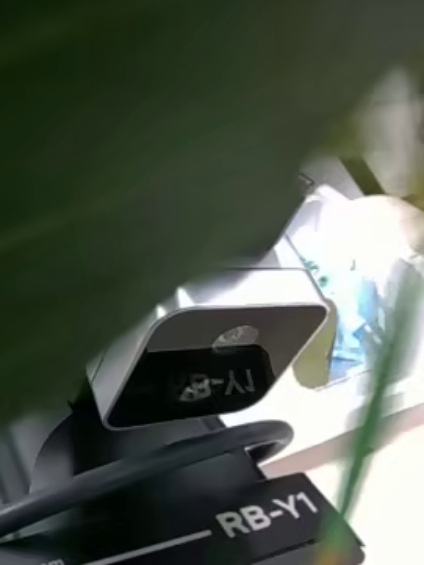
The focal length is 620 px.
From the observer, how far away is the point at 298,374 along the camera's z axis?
58.7 cm

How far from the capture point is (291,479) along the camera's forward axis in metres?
0.169

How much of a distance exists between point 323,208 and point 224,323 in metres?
0.584

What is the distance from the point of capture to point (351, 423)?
19.91 inches

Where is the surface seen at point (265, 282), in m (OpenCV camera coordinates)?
(0.011, 0.000, 0.122)

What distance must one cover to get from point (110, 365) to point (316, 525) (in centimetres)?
7.5

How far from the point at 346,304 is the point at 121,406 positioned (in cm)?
48.2

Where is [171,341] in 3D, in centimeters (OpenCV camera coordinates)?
(-0.8, 1.1, 11.8)

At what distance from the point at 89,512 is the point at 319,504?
6.1cm

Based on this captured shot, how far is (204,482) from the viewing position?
16.1 cm

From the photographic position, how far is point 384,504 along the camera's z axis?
0.462m

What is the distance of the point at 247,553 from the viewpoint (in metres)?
0.144

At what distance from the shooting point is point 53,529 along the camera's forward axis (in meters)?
0.137

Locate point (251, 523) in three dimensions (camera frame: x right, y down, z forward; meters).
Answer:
(0.010, 0.060, 0.152)

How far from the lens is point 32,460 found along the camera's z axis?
0.502ft

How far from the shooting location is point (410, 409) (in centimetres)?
53.9

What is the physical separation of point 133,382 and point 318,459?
43.1cm

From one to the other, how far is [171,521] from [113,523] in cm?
1.4
